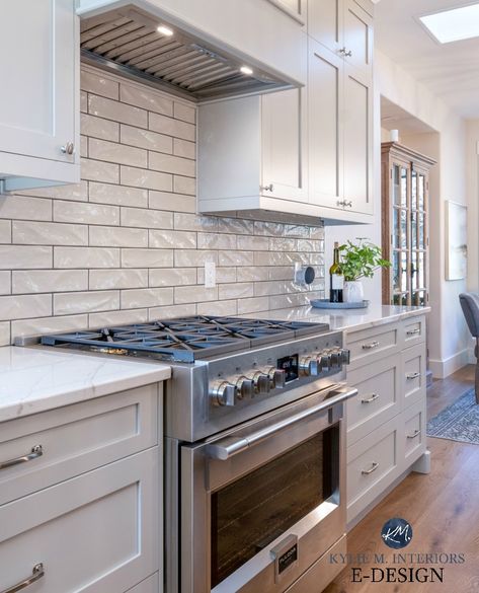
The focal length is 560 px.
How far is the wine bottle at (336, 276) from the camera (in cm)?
312.1
